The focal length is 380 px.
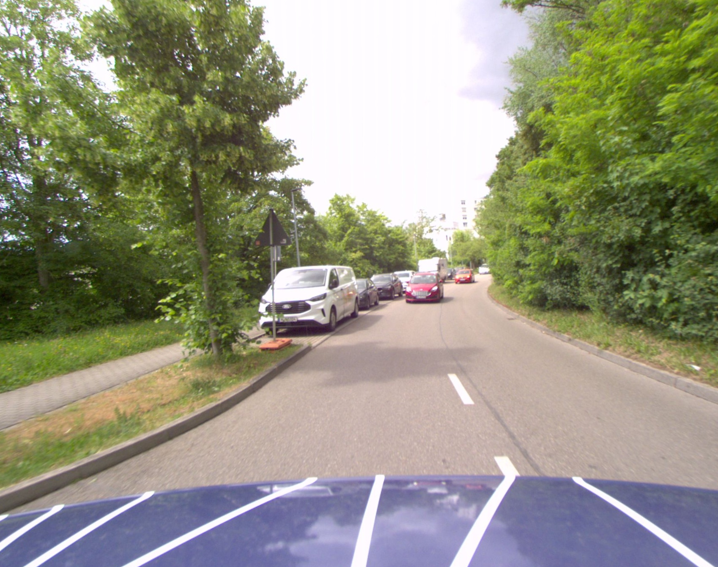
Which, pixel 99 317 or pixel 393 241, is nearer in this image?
pixel 99 317

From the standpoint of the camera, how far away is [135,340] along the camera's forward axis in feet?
33.1

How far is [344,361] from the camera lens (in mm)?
7861

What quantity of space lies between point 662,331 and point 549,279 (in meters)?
3.97

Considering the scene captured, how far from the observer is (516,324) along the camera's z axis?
1225 centimetres

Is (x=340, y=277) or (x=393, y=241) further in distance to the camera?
(x=393, y=241)

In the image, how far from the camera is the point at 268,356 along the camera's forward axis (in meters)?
7.93

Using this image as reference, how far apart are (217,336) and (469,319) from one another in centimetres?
983

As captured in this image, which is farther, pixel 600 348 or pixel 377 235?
pixel 377 235

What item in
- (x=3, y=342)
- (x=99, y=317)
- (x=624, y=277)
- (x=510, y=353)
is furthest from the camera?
(x=99, y=317)

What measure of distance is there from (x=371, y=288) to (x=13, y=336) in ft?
40.9

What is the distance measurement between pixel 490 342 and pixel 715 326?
4847 mm

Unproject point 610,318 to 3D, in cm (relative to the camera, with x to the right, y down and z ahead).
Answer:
(508, 70, 743)

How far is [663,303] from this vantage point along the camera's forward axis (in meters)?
5.39

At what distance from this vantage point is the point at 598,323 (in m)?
7.57

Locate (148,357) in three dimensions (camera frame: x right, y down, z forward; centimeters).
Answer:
(-484, 171, 927)

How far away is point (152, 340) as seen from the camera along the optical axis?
33.9 feet

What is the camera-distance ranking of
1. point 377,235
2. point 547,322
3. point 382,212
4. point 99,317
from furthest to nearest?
point 382,212 → point 377,235 → point 99,317 → point 547,322

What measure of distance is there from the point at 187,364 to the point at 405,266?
141ft

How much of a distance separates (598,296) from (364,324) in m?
7.87

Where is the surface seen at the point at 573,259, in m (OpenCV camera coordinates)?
(4.99, -0.56, 8.60)

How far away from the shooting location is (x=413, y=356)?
26.8 feet

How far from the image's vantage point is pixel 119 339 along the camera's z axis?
1032 cm
